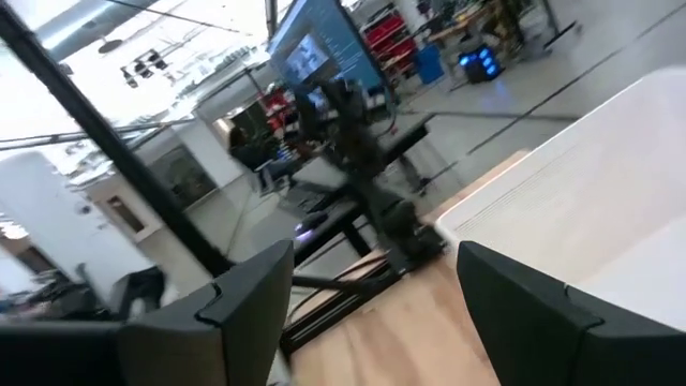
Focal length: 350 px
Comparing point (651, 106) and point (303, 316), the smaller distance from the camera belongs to point (651, 106).
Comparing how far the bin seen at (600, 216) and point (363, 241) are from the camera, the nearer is the bin seen at (600, 216).
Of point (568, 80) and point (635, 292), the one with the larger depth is point (568, 80).
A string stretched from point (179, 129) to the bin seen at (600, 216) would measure 5.65 metres.
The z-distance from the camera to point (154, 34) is 4.57 metres.
